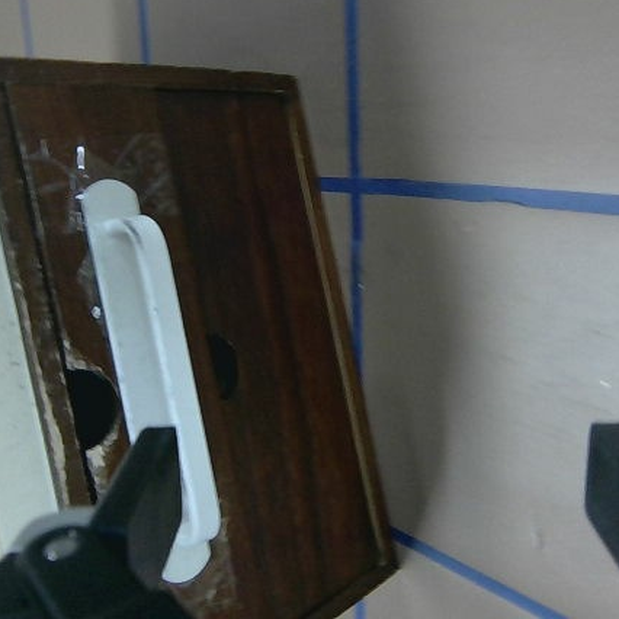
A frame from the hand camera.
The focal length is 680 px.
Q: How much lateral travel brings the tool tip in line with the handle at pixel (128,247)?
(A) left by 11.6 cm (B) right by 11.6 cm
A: (A) left by 11.6 cm
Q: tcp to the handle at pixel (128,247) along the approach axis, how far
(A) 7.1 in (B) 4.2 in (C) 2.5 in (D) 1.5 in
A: (A) 7.1 in
